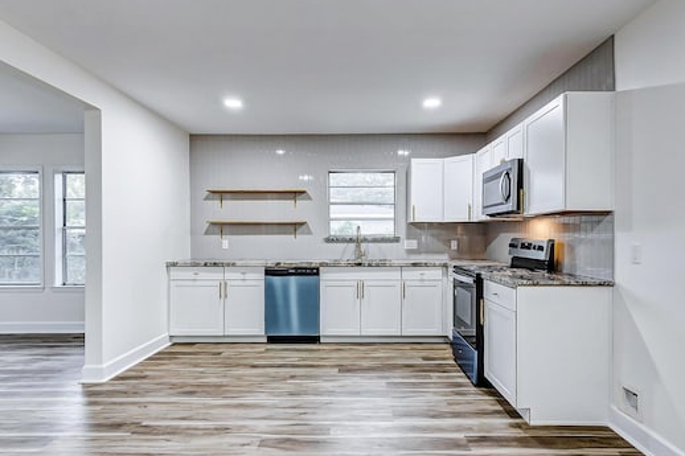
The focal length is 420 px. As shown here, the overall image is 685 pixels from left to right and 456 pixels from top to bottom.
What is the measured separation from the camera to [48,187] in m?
5.41

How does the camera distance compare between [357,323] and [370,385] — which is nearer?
[370,385]

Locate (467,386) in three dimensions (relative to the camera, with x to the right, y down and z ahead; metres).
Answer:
(0.99, 1.25, 3.25)

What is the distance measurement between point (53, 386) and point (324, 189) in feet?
10.8

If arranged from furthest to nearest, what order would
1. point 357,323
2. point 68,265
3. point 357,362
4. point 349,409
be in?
point 68,265, point 357,323, point 357,362, point 349,409

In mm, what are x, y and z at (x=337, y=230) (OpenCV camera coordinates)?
(-48, 38, 5282)

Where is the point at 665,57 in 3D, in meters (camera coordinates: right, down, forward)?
(1.69, -0.89, 2.17)

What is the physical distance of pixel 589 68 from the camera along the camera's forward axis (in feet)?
9.50

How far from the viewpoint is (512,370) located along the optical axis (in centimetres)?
266

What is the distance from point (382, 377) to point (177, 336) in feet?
8.18

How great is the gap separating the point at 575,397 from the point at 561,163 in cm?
147

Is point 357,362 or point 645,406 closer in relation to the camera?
point 645,406

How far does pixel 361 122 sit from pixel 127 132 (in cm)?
229

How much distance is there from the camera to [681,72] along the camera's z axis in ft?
6.77

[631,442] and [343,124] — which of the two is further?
[343,124]

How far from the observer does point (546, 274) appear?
3.04 m

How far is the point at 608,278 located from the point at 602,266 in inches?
3.9

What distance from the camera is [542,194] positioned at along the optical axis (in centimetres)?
288

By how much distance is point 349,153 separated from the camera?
5.26 metres

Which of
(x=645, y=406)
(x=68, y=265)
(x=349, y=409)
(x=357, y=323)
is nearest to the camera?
(x=645, y=406)

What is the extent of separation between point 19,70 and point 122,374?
7.93 ft

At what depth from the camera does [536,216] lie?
3368mm

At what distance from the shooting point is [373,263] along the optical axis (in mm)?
4619
